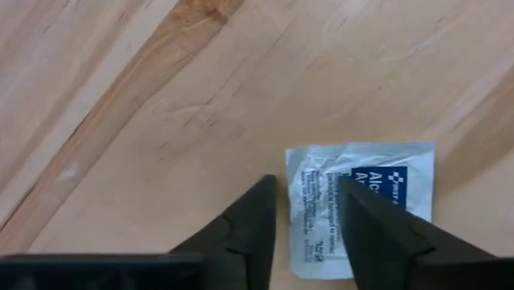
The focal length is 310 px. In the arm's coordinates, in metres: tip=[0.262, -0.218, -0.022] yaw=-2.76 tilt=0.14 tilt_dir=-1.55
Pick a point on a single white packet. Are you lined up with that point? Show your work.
Single white packet: pixel (416, 182)
Where the gripper would land: (306, 192)
Error right in the image ~ 0.028 m
Error up in the image ~ 0.011 m
Image right, in the arm's axes = (cos(yaw), sin(yaw)) = (cos(-2.76), sin(-2.76)) = (-0.928, -0.372)
Image up, in the arm's axes = (-sin(yaw), cos(yaw)) = (0.372, -0.928)
Move = error right * image right + error up * image up = 0.028 * (-0.928, -0.372) + 0.011 * (0.372, -0.928) = (-0.022, -0.021) m
New position = tip + move = (0.262, -0.218) + (-0.022, -0.021) = (0.240, -0.239) m
Length of the move = sqrt((-0.022)**2 + (-0.021)**2) = 0.030 m
Lined up (within 0.02 m)? 0.030 >= 0.02, so no
